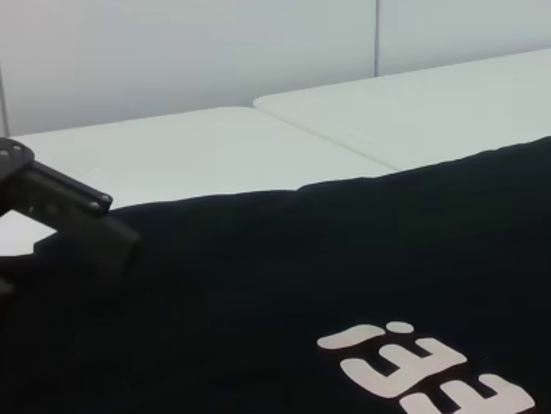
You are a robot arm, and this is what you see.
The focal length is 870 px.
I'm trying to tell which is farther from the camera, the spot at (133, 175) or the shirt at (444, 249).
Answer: the spot at (133, 175)
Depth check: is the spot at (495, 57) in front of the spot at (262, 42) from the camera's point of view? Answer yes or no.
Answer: no
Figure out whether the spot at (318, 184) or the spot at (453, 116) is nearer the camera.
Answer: the spot at (318, 184)
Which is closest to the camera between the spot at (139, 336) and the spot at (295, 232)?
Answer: the spot at (139, 336)
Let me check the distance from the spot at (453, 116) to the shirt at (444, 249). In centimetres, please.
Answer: 32.3 centimetres
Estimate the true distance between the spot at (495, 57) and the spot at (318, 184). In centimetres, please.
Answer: 53.5 centimetres
